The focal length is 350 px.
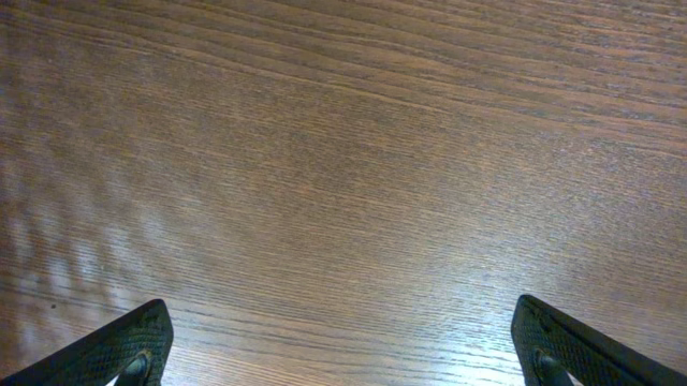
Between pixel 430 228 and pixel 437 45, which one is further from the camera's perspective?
pixel 430 228

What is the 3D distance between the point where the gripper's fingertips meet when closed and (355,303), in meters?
0.115

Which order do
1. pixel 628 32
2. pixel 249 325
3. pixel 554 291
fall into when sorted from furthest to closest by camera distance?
pixel 249 325, pixel 554 291, pixel 628 32

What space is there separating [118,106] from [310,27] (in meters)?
0.114

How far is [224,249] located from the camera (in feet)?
0.671

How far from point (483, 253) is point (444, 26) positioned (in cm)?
11.9

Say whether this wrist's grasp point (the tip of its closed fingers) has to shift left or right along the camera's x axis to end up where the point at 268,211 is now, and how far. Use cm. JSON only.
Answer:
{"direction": "left", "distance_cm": 4.2}

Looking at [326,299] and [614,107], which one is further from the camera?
[326,299]

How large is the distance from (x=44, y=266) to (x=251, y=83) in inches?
7.14

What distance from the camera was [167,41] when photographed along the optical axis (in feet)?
0.582

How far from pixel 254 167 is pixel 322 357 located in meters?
0.125

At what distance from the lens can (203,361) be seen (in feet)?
0.743

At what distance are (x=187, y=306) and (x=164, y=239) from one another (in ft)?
0.148

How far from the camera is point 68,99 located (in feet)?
0.624

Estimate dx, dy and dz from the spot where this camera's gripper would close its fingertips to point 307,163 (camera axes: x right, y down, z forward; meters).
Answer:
(-0.019, -0.050, 0.092)

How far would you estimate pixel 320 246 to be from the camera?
7.80 inches

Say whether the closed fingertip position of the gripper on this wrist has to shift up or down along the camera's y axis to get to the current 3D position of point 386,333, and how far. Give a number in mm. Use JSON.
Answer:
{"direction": "down", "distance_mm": 51}

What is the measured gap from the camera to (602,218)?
179 millimetres

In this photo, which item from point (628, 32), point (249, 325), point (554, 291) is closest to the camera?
point (628, 32)

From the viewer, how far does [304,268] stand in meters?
0.203

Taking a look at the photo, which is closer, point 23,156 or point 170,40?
point 170,40

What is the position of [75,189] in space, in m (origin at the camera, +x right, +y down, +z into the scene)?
(-0.159, -0.002, 0.204)

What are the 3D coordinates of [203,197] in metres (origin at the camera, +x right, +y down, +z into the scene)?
(-0.081, 0.003, 0.197)

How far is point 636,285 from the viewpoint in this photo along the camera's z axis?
0.187 metres

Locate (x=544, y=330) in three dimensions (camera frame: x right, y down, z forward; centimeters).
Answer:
(4.7, 3.2, 8.1)

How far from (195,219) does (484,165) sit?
0.532 ft

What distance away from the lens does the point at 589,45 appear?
0.525ft
